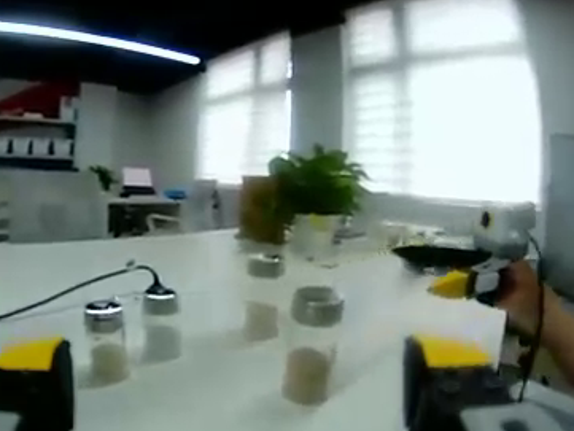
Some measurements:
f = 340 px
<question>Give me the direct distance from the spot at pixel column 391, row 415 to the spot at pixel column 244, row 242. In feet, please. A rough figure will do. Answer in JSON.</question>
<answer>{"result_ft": 3}</answer>
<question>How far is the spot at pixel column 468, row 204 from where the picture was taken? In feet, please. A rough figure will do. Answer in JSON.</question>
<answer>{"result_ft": 7}</answer>
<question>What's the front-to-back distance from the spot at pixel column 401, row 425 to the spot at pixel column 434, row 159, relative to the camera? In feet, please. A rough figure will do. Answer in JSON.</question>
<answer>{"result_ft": 7}</answer>
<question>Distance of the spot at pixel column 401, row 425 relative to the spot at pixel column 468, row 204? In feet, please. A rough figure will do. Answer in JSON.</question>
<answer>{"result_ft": 8}</answer>
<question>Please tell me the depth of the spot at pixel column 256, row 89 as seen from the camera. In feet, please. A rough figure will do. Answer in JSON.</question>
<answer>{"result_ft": 12}</answer>
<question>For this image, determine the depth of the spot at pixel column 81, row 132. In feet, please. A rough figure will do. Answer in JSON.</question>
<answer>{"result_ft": 14}</answer>
